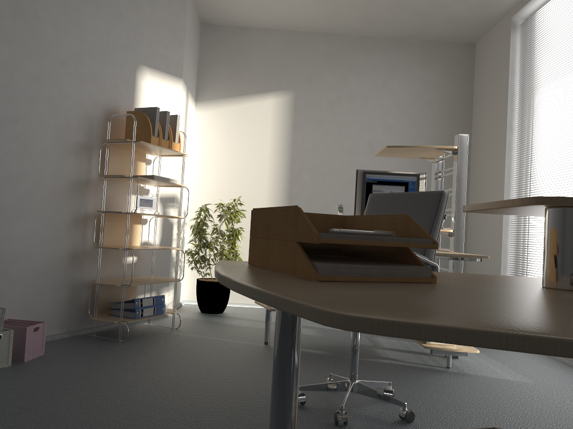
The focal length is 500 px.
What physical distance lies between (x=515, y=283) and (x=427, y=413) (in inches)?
63.9

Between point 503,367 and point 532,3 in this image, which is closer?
point 503,367

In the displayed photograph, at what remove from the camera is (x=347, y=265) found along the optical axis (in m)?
0.76

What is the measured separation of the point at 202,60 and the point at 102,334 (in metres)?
3.10

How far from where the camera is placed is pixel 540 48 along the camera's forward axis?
13.8 feet

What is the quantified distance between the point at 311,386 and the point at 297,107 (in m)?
3.58

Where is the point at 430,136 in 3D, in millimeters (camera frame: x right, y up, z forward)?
(1554, 851, 5371)

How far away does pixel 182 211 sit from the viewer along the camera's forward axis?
4.90m

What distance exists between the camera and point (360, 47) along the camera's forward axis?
5377 mm

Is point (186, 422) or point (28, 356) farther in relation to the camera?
point (28, 356)

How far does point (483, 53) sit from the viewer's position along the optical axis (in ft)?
17.1

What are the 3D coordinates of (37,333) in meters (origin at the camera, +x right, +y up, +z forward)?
(-1.44, -0.69, 2.86)

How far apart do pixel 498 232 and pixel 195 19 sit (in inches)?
142

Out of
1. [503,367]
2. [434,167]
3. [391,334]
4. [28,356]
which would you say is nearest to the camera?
[391,334]

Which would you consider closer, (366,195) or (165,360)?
(165,360)

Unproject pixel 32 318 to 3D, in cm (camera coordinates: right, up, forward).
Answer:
(-163, -66, 317)

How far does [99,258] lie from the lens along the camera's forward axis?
144 inches

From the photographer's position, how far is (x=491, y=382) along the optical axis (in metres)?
2.89

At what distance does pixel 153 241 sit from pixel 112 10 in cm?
183

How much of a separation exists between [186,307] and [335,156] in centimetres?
221

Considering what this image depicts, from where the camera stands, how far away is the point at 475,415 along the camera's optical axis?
7.61 ft

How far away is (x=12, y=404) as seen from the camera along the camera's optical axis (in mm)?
2122

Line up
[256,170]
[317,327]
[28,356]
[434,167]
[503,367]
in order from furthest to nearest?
[256,170] > [317,327] > [434,167] > [503,367] > [28,356]
